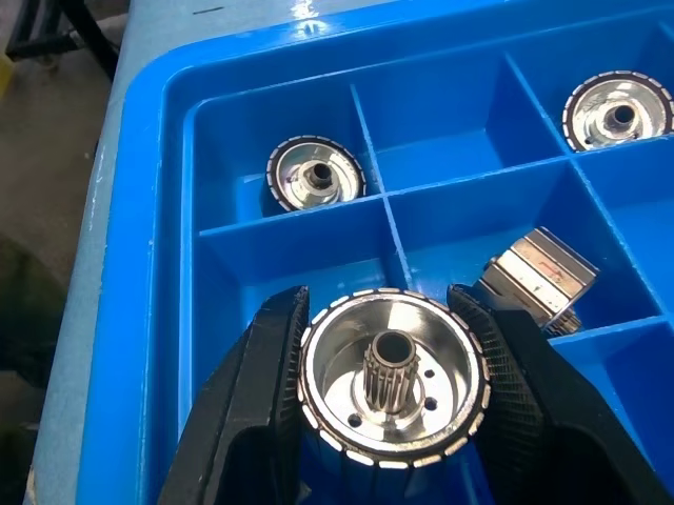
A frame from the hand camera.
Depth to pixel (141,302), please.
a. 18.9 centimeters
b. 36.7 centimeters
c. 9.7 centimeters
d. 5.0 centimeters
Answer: c
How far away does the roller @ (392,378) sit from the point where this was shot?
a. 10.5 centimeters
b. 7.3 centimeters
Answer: b
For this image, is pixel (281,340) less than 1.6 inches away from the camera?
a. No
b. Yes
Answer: a
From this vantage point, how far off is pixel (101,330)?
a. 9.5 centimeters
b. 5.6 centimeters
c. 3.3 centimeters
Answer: a
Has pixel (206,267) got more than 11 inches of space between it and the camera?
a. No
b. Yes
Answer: a
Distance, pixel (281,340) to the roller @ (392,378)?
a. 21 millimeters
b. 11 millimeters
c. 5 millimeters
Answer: a
